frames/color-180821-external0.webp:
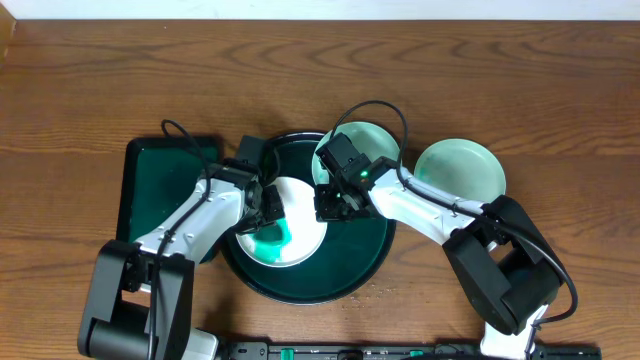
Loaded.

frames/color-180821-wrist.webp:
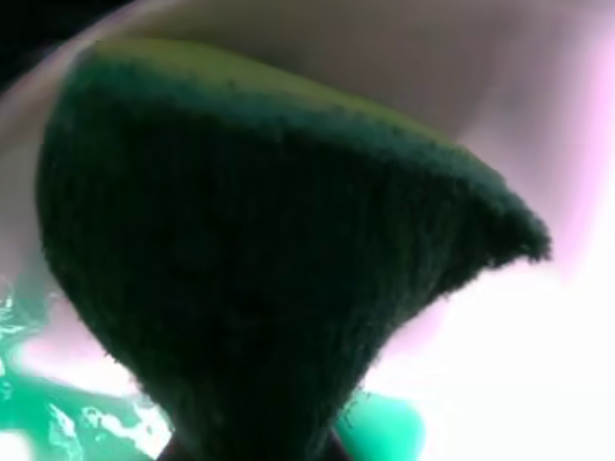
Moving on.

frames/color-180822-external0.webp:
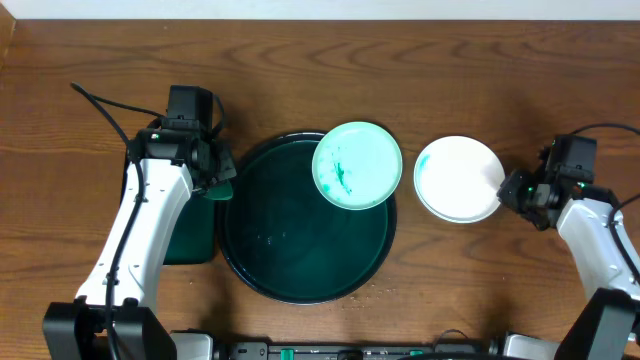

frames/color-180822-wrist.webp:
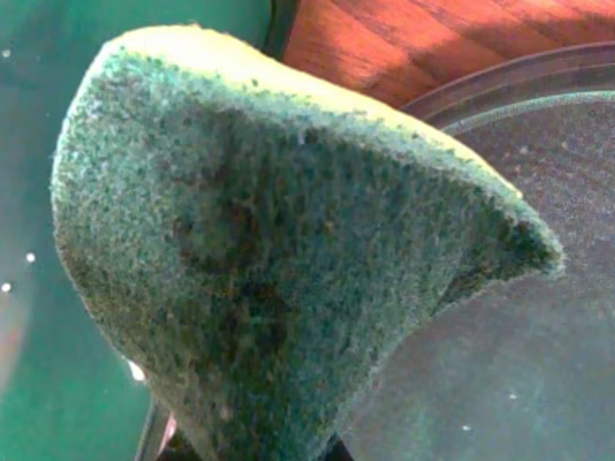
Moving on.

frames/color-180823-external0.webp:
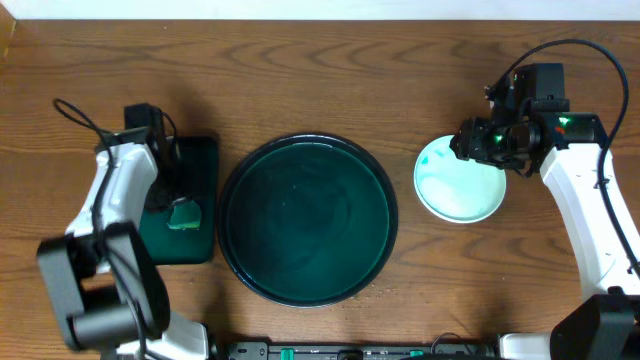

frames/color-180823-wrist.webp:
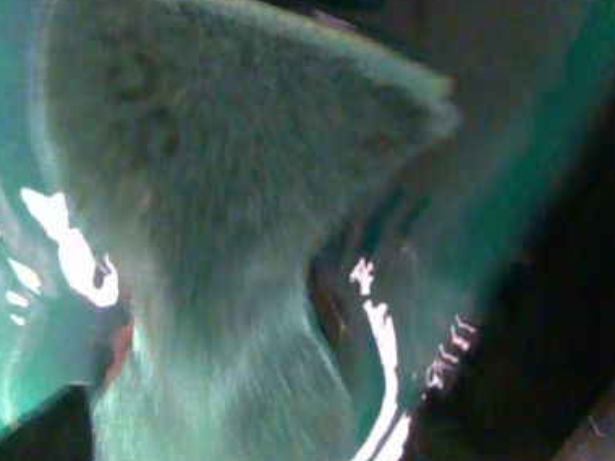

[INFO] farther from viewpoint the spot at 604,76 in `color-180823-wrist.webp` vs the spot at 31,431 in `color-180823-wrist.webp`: The spot at 604,76 in `color-180823-wrist.webp`
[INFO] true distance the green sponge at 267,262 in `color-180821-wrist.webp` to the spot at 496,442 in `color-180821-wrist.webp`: 8.3cm
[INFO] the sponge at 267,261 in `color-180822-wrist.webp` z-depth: 6.7cm
